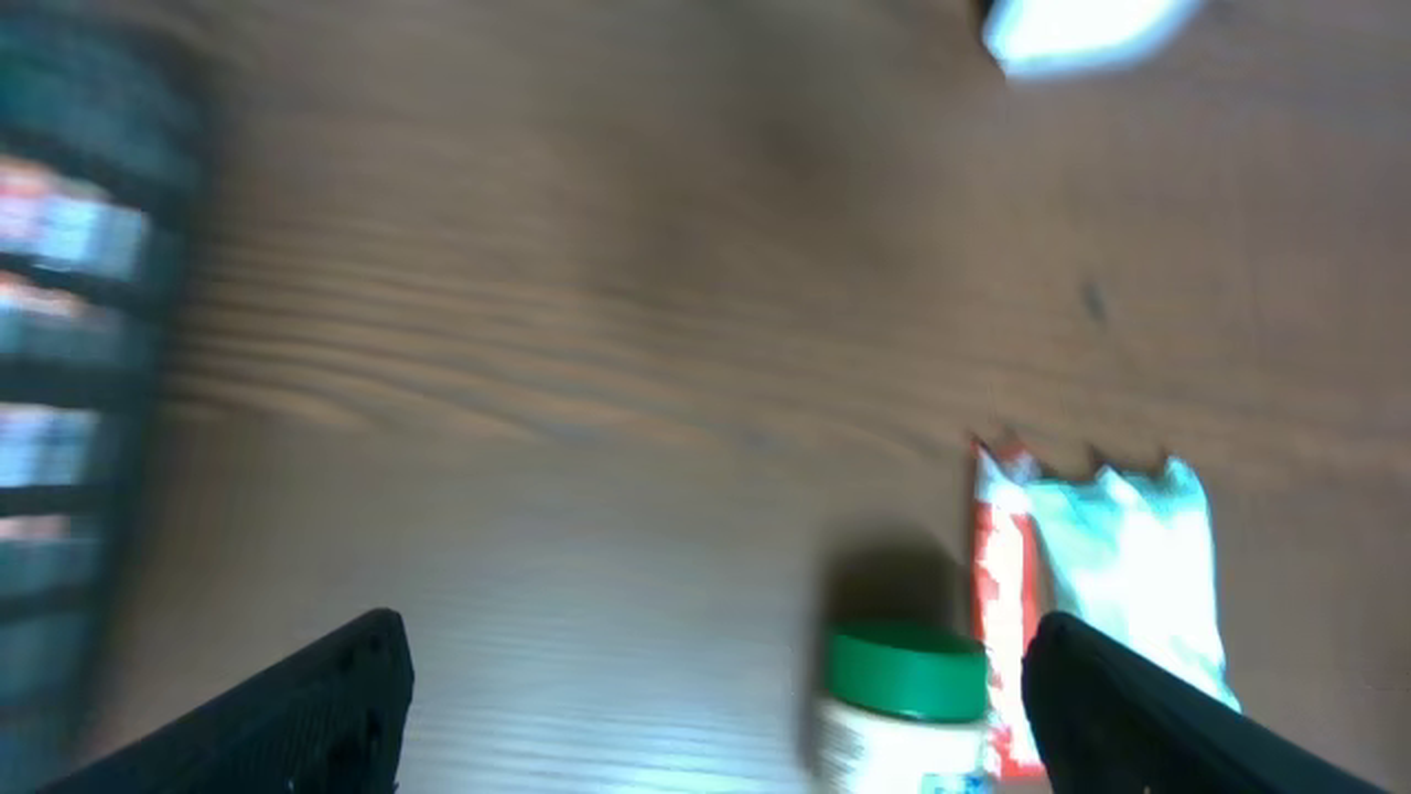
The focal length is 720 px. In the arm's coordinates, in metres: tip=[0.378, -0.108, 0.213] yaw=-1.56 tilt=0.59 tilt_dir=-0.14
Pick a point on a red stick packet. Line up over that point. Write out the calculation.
Red stick packet: pixel (1006, 548)
Spot straight below the gripper: (658, 538)
Error right in the image ≈ 0.152 m
Error up in the image ≈ -0.004 m
Image right, in the arm's axes = (cos(yaw), sin(yaw)) = (cos(-1.56), sin(-1.56)) = (0.011, -1.000)
Image up, in the arm's axes = (-sin(yaw), cos(yaw)) = (1.000, 0.011)
Move = error right · image right + error up · image up = 0.152 · (0.011, -1.000) + (-0.004) · (1.000, 0.011) = (-0.002, -0.152) m
Goal = tip + move = (0.378, -0.108) + (-0.002, -0.152) = (0.376, -0.260) m
Length of the move = √((-0.002)² + (-0.152)²) = 0.152 m
Lined up to begin with (within 0.02 m)? 0.152 ≥ 0.02, so no
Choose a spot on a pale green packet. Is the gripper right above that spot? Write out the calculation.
Pale green packet: pixel (1125, 521)
Spot straight below the gripper: (658, 538)
Error right in the image ≈ 0.198 m
Error up in the image ≈ 0.009 m
Image right, in the arm's axes = (cos(yaw), sin(yaw)) = (cos(-1.56), sin(-1.56)) = (0.011, -1.000)
Image up, in the arm's axes = (-sin(yaw), cos(yaw)) = (1.000, 0.011)
Move = error right · image right + error up · image up = 0.198 · (0.011, -1.000) + 0.009 · (1.000, 0.011) = (0.011, -0.198) m
Goal = tip + move = (0.378, -0.108) + (0.011, -0.198) = (0.389, -0.306) m
Length of the move = √(0.011² + (-0.198)²) = 0.198 m
Lined up (within 0.02 m)? 0.198 ≥ 0.02, so no
